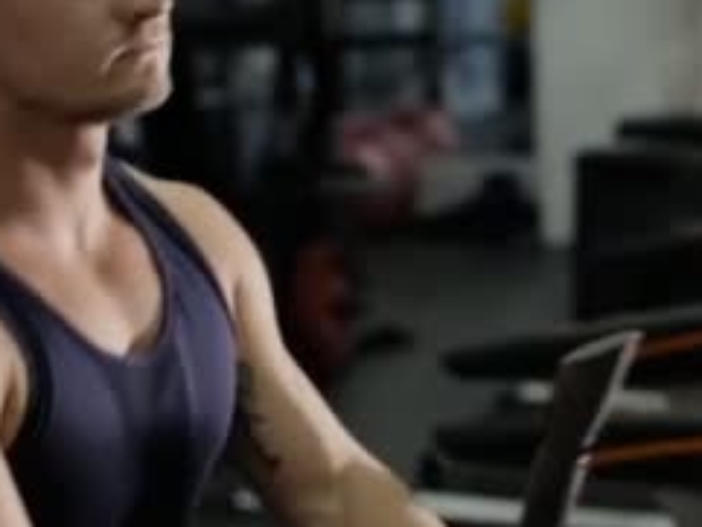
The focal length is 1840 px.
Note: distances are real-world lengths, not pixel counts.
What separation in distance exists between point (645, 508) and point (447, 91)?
23.4ft

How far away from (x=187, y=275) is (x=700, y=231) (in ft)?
8.28

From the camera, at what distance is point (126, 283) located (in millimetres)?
1519

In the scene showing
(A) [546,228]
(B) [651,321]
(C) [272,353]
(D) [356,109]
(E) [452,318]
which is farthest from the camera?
(D) [356,109]

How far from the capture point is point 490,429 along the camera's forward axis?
10.1ft

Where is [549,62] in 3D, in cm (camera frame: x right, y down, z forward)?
(74, -76, 691)

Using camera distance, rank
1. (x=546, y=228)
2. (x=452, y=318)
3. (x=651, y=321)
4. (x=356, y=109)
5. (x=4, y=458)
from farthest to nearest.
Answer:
(x=356, y=109)
(x=546, y=228)
(x=452, y=318)
(x=651, y=321)
(x=4, y=458)

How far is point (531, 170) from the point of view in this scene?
7496 millimetres

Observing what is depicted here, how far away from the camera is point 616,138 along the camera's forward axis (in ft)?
20.1

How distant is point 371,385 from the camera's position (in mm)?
5207

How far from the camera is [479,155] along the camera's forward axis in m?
7.88

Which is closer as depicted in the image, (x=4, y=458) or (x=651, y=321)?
(x=4, y=458)

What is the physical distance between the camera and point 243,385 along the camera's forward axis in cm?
169

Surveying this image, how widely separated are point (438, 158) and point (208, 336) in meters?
6.15

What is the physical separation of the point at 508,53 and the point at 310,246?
5.07 m

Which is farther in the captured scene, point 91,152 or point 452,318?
point 452,318

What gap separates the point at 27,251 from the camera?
1.44 meters

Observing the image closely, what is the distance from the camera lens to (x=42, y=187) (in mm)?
1464

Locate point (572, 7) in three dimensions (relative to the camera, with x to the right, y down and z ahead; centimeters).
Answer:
(82, -95, 682)

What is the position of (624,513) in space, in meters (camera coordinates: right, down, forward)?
(0.50, 0.46, 3.34)

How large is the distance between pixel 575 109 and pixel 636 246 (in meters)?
3.01

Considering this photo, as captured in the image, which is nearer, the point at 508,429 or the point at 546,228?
the point at 508,429

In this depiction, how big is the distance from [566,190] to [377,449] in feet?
8.57
